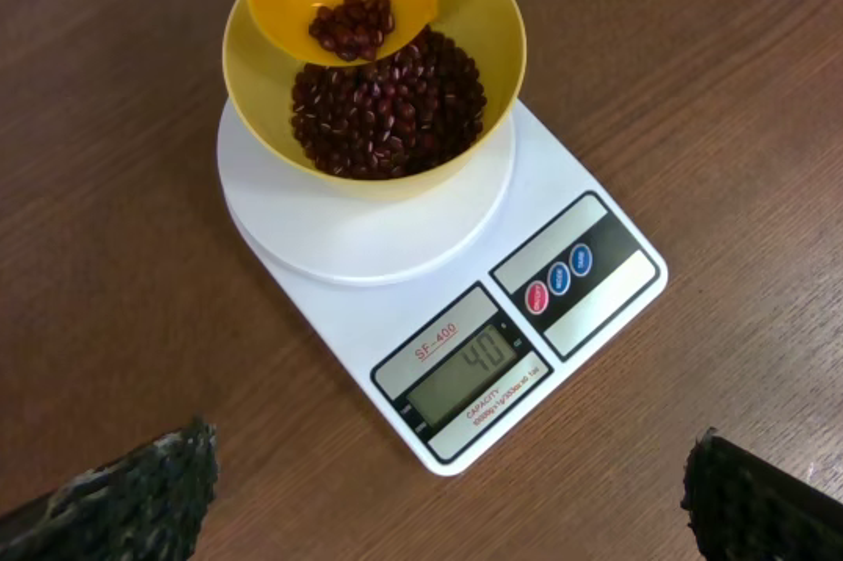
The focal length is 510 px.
- What is the current distance between the fingertips and the bowl seen at (x=478, y=21)?
Options: 5.4 in | 7.9 in
- 7.9 in
- Measured only along the gripper's pointing direction, how far away from the fingertips is the display seen at (x=484, y=356)?
Options: 5.0 in | 1.1 in | 1.9 in | 3.1 in
- 5.0 in
- How far laterally do the gripper fingers have to travel to be aligned with the display seen at (x=484, y=356)? (in inches)
- 0.5 in right.
- Tell me the gap between the fingertips and the white scale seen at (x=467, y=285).
Options: 5.9 in | 2.8 in | 1.3 in
- 5.9 in
- What's the approach-axis offset to the yellow scoop from the fingertips?
Options: 6.0 in | 19.0 in | 33.7 in | 10.7 in
- 6.0 in
- Relative to the gripper, how far over to the left or right is the yellow scoop?
Options: 2.8 in left | 2.8 in right
- 2.8 in left
